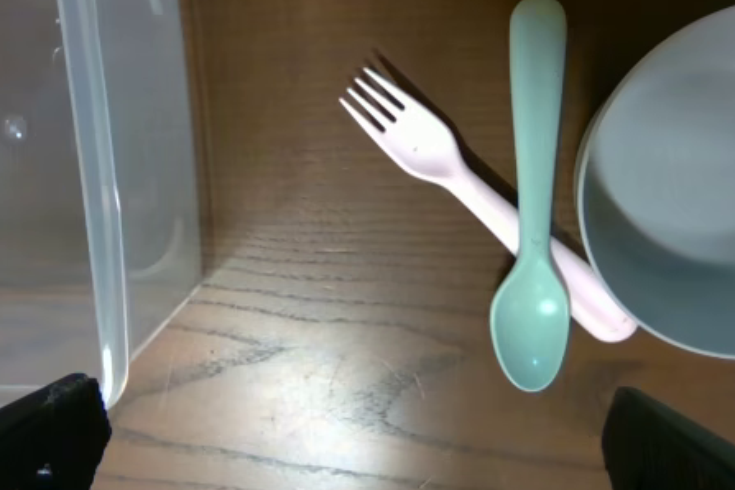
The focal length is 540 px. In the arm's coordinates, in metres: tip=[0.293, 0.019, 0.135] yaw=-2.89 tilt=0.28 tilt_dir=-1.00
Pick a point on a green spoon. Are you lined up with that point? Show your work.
Green spoon: pixel (528, 306)
Where the gripper would land: (379, 253)
Error right in the picture ≈ 0.065 m
Error up in the picture ≈ -0.020 m
Picture right, in the arm's axes = (cos(yaw), sin(yaw)) = (cos(-2.89), sin(-2.89)) = (-0.969, -0.249)
Picture up, in the arm's axes = (-sin(yaw), cos(yaw)) = (0.249, -0.969)
Move = error right · picture right + error up · picture up = 0.065 · (-0.969, -0.249) + (-0.020) · (0.249, -0.969) = (-0.068, 0.003) m
Target = tip + move = (0.293, 0.019) + (-0.068, 0.003) = (0.225, 0.022) m
Distance to move = √((-0.068)² + 0.003²) = 0.068 m
Lined up (within 0.02 m)? 0.068 ≥ 0.02, so no
